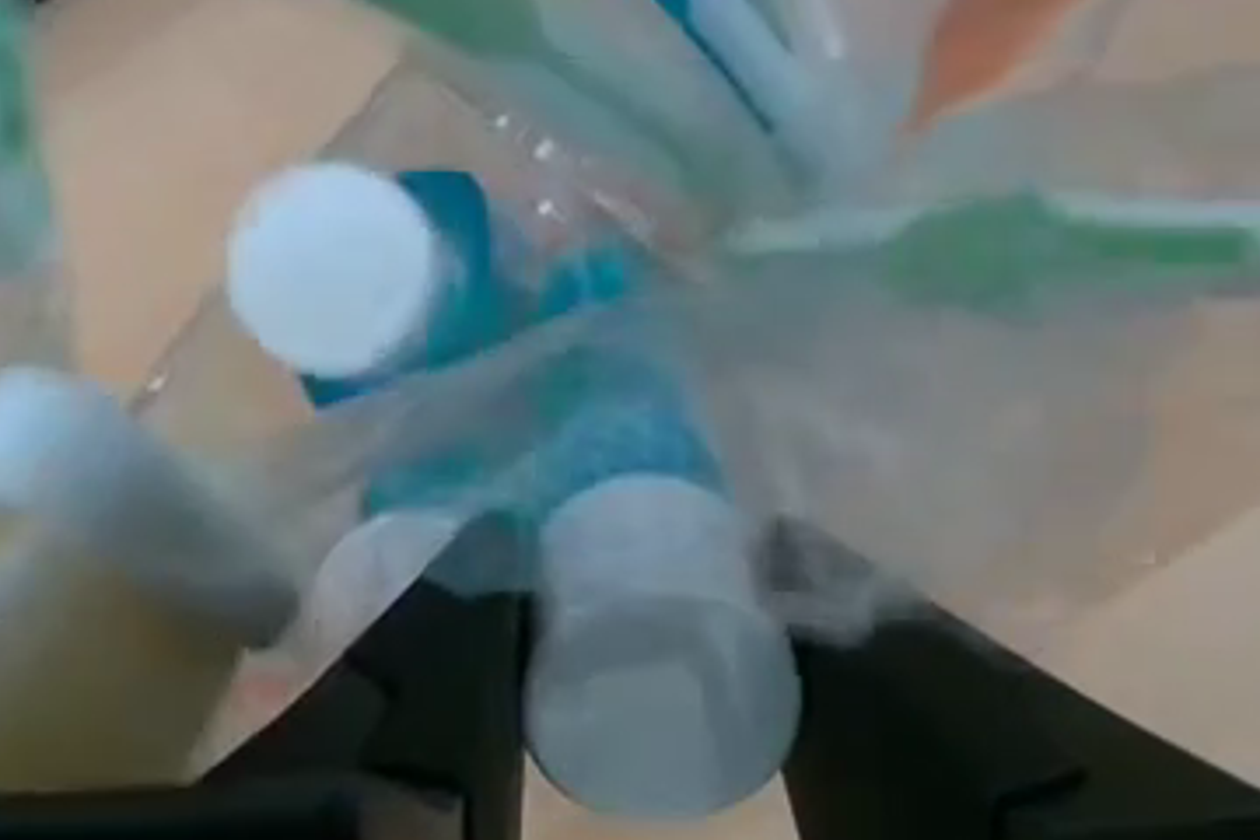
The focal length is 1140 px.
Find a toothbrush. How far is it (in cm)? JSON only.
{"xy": [995, 250], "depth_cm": 19.9}
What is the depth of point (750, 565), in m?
0.092
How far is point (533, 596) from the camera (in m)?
0.089
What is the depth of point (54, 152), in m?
0.226
